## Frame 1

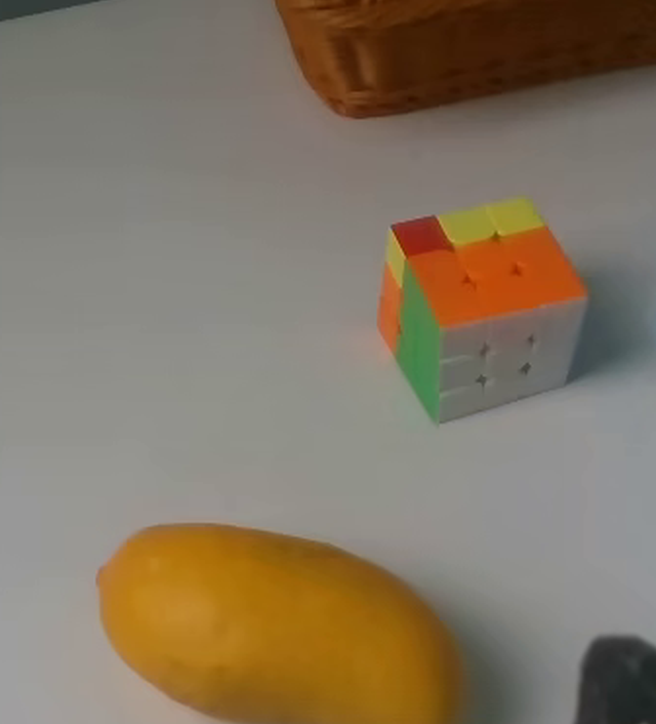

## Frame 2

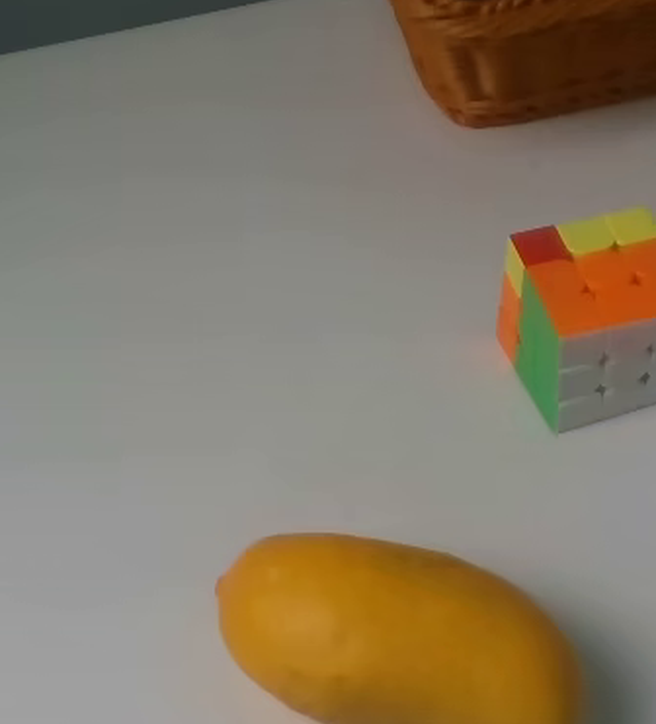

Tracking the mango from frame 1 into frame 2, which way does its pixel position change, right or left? right
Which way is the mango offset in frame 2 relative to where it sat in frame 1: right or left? right
